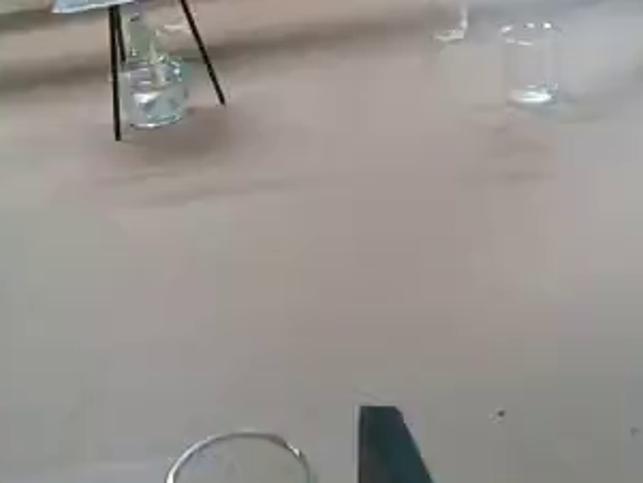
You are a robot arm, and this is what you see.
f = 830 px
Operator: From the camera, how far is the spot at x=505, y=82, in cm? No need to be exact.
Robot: The depth is 75 cm.
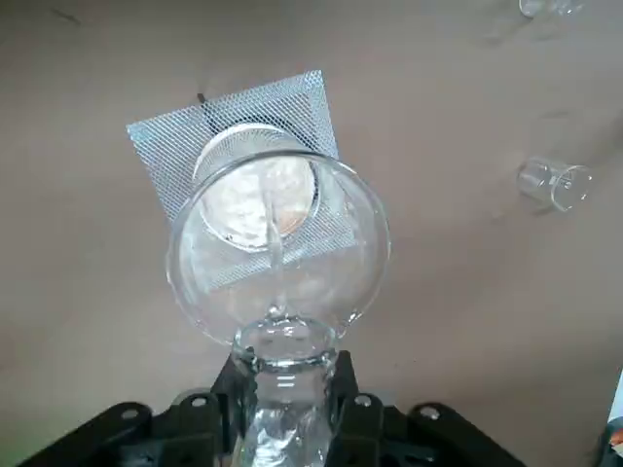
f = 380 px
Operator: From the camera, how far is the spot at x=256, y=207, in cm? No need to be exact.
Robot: The depth is 26 cm.
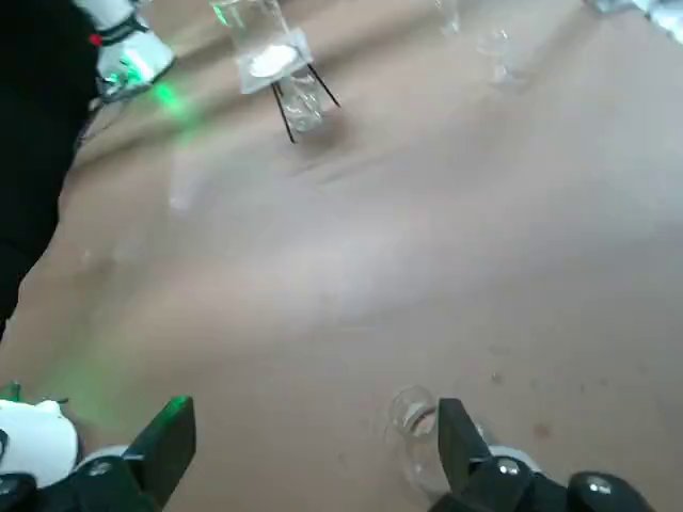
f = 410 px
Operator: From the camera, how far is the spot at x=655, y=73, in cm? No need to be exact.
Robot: The depth is 56 cm.
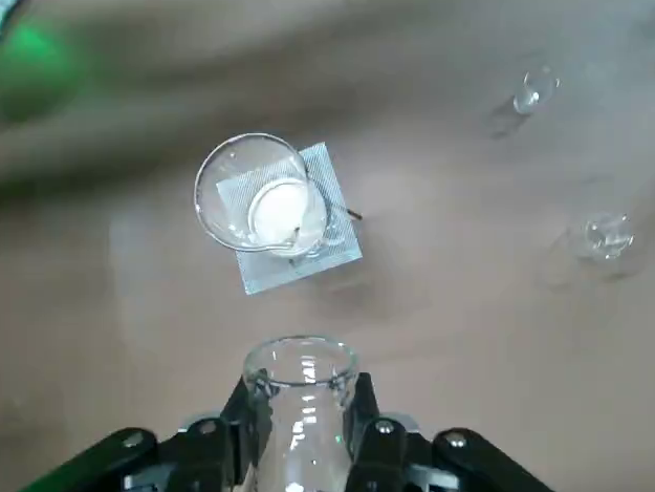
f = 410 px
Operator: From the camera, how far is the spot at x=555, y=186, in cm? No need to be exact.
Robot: The depth is 51 cm.
